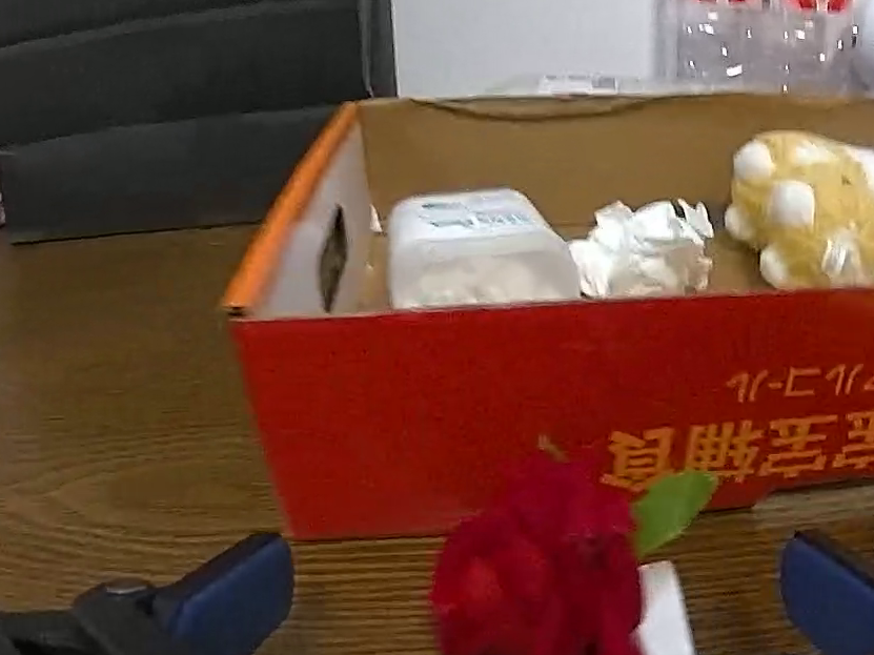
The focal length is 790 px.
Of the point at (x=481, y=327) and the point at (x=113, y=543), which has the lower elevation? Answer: the point at (x=113, y=543)
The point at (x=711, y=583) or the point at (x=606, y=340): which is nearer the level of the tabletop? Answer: the point at (x=711, y=583)
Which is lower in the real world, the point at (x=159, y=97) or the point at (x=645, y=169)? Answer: the point at (x=645, y=169)
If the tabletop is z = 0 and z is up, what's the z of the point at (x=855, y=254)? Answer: about 3 centimeters
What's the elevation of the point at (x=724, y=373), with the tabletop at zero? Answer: about 5 centimeters
